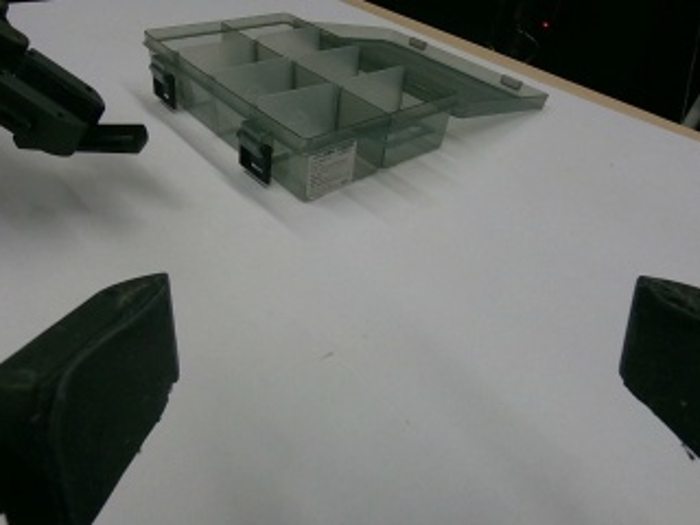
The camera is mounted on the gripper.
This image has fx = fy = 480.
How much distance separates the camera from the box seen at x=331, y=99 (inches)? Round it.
The range from the camera to the box seen at x=331, y=99 is 12 in.
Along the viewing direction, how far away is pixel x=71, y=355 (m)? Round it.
Seen from the camera, pixel x=71, y=355 lies at a depth of 0.06 m.
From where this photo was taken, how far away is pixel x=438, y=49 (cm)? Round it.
Pixel x=438, y=49 appears at a camera distance of 49 cm.
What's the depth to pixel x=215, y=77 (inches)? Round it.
The distance between the lens and pixel x=215, y=77 is 12 in.
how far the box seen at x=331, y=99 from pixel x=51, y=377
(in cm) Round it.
The real-world distance between the box seen at x=331, y=99 and pixel x=51, y=377 is approximately 27 cm.
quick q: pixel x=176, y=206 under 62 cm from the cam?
yes
